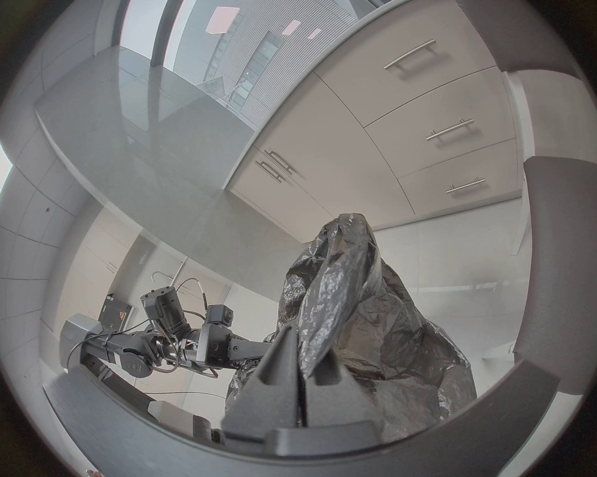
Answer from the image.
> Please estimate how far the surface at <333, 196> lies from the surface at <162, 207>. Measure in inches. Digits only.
34.2
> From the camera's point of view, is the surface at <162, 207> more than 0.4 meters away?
yep
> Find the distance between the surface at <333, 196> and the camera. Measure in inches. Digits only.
27.6
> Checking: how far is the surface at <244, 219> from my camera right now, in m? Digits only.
0.963
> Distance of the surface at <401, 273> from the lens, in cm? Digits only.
63.5
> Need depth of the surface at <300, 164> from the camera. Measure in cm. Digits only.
61.4
